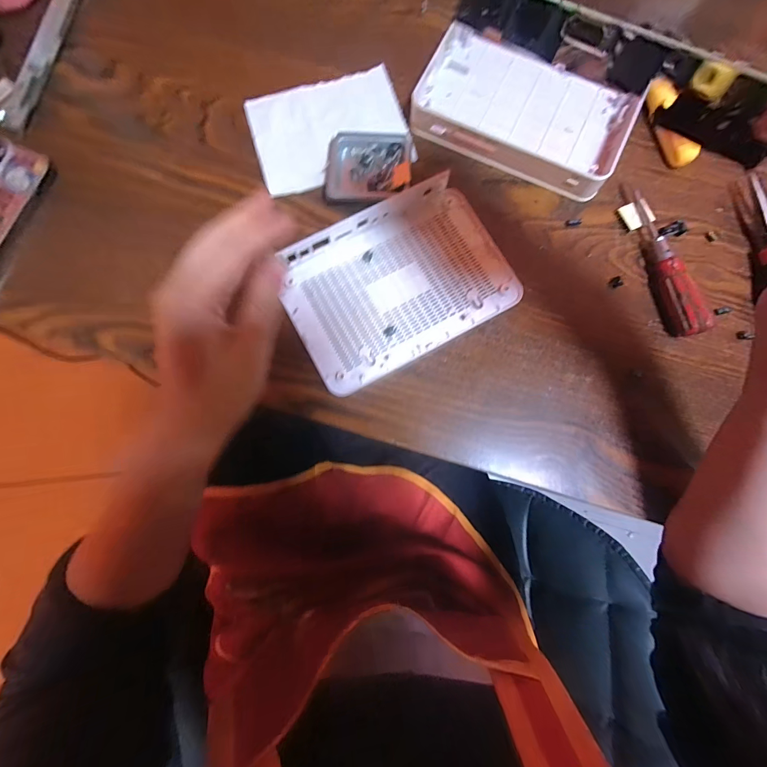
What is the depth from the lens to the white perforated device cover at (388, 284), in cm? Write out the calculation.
Edge pixels: (295, 330), (485, 228)
True size across the line of sight ≈ 17.7 cm
Size in the image = √((485 − 295)² + (330 − 228)²) = 216 px
Focal length ≈ 360 px
Distance = focal length × true size / size in the image = 360 × 17.7 / 216 = 29.5 cm
